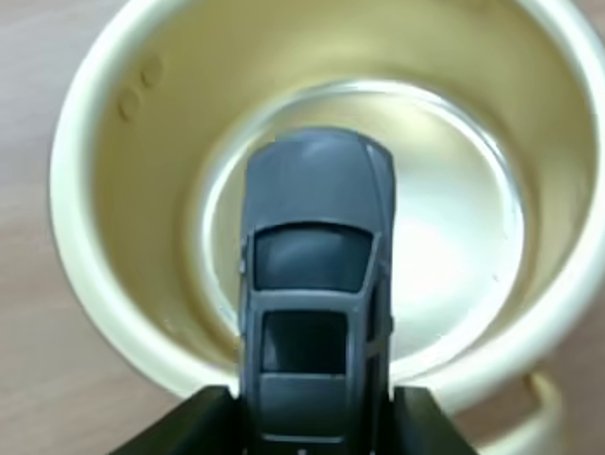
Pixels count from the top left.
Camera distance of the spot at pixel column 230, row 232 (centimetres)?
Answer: I'd estimate 25.2cm.
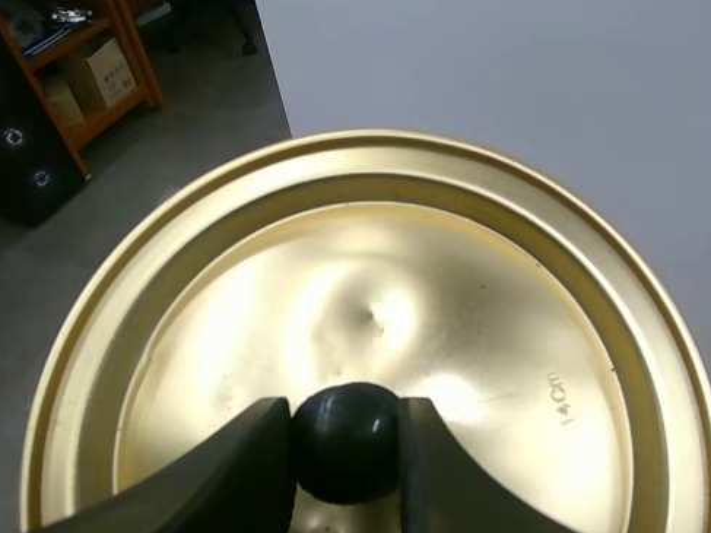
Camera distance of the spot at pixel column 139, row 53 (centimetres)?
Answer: I'd estimate 239.4cm.
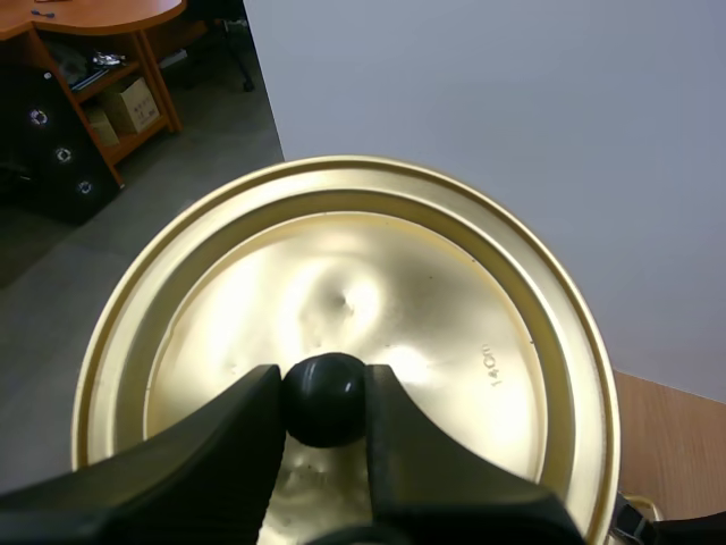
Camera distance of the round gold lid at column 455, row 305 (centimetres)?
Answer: I'd estimate 14.6cm.
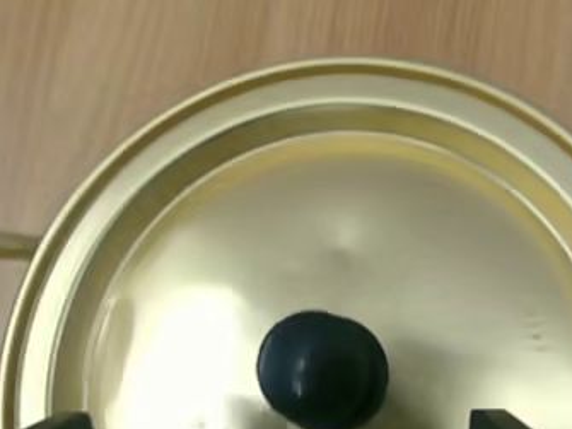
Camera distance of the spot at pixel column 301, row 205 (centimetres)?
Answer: I'd estimate 17.2cm.
